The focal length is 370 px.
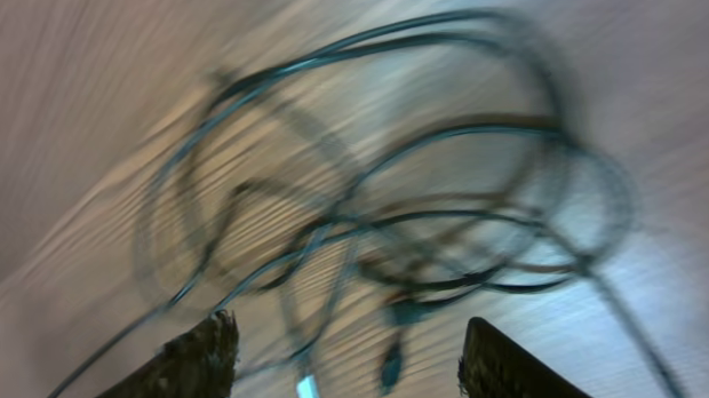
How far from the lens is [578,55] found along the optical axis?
0.168 m

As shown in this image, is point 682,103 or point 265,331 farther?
point 265,331

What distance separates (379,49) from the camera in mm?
192

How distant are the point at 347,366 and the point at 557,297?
156mm

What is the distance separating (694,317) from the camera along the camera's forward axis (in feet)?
0.638

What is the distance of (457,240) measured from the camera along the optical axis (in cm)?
21.7

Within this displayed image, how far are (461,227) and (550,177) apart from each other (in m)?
0.053

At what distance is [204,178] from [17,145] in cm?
17.6

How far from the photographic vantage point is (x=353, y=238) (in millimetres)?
237

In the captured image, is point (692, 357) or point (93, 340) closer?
point (692, 357)

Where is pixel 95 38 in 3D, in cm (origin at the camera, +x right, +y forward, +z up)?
(-16.8, 23.9, 10.4)

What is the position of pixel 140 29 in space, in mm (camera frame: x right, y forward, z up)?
(-132, 227, 105)

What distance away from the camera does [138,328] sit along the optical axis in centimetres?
33.8

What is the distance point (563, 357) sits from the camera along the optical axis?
0.225 meters

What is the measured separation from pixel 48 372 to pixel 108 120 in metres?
0.344

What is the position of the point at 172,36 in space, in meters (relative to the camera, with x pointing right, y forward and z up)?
(-0.110, 0.222, 0.098)

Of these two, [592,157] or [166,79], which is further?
[166,79]

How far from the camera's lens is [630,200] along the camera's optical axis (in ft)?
0.600

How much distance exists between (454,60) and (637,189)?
4.33 inches

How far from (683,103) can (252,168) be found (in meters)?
0.227

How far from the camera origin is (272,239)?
0.256 metres

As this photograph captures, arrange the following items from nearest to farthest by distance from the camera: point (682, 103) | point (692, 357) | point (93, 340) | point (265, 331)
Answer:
point (682, 103), point (692, 357), point (265, 331), point (93, 340)

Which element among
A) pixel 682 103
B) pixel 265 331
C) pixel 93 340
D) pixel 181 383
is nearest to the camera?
pixel 181 383
